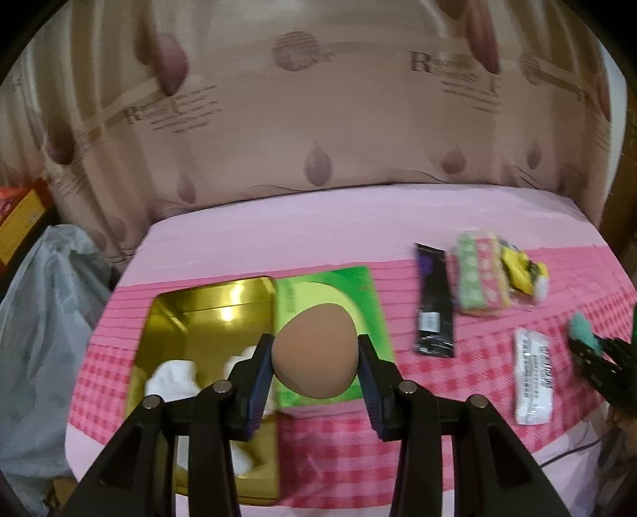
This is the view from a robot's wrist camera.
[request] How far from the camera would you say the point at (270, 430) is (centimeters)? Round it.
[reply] ~20 cm.
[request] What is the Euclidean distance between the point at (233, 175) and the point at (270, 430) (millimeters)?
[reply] ~441 mm.
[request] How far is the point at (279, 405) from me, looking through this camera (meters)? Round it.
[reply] ~0.16 m.
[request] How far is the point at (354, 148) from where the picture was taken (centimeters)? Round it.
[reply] ~41 cm.
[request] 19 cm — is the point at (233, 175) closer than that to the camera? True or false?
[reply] False.
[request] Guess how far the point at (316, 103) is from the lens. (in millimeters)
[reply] ~349 mm.
